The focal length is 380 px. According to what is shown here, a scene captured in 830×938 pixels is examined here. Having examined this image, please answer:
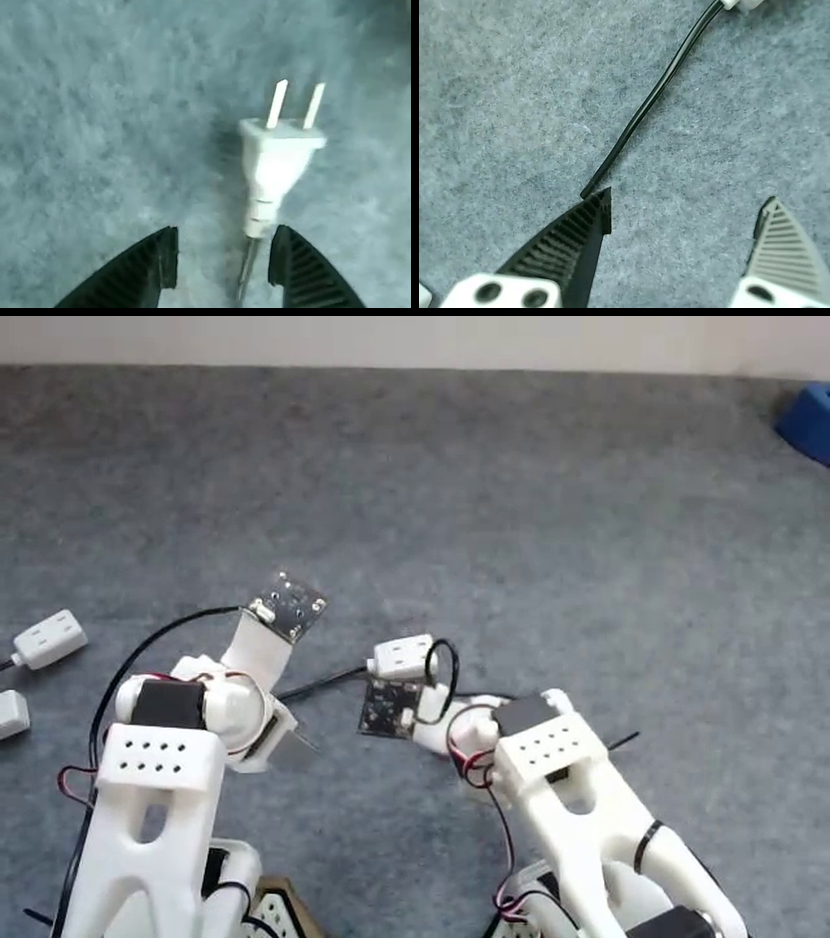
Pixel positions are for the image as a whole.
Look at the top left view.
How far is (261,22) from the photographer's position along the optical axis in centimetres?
11.0

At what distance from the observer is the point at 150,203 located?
0.404 ft

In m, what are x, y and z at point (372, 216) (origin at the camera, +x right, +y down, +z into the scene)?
(0.058, 0.022, 0.132)

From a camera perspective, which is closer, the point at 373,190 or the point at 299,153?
the point at 299,153

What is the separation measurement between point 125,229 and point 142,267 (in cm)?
2.4

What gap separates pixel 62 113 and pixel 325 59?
7.9cm

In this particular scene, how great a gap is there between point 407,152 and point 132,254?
94 millimetres

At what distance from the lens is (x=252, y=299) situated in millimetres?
138

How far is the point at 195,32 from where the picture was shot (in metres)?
0.11

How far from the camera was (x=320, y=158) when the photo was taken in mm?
124

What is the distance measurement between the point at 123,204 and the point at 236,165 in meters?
0.04

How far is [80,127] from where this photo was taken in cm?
11.4

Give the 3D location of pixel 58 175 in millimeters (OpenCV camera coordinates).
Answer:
(-46, 7, 118)

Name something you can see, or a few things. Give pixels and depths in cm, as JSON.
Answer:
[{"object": "white two-prong plug", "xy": [276, 156], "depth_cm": 10.9}]

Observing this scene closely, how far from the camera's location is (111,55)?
109mm

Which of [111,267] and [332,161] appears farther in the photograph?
[332,161]

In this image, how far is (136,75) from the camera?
111 millimetres
